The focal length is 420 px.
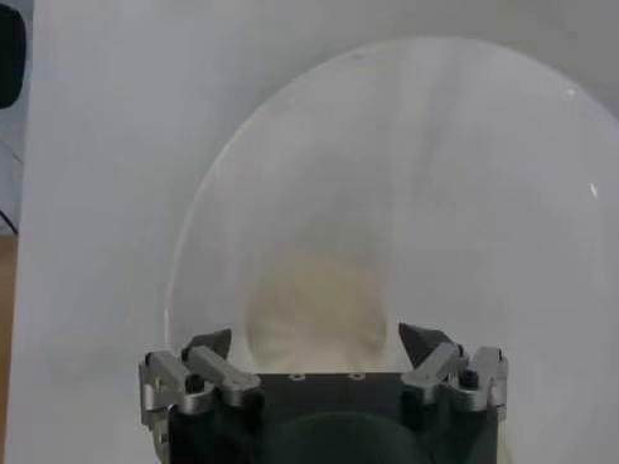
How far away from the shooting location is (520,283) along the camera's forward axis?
0.872ft

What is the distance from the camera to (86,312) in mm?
223

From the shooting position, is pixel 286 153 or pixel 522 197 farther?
pixel 522 197

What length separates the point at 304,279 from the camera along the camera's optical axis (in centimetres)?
23.9

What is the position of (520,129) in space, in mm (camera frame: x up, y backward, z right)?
(62, -256, 128)

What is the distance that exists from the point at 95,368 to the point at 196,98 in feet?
0.527

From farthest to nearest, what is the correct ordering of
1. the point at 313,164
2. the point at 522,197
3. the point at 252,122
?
1. the point at 522,197
2. the point at 313,164
3. the point at 252,122

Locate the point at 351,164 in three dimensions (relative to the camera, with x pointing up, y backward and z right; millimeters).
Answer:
(39, -241, 24)

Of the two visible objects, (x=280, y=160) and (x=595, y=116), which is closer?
(x=280, y=160)

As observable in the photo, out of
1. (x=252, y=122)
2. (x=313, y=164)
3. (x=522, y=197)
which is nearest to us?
(x=252, y=122)

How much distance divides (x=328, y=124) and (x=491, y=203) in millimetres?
114

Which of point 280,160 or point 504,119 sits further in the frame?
point 504,119

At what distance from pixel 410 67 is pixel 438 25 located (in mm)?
54

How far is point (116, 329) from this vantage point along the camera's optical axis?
0.226m

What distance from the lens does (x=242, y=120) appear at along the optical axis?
0.789ft

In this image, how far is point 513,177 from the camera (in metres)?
0.261

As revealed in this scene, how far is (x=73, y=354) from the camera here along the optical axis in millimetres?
221

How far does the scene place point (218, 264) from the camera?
0.719ft

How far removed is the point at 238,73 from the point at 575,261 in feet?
0.793

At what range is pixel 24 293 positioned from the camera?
0.715 feet

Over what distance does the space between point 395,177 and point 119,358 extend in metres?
0.188

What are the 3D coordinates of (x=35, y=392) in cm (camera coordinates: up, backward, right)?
(-8.7, -21.8, -14.9)

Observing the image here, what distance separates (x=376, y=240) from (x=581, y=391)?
17.3 centimetres
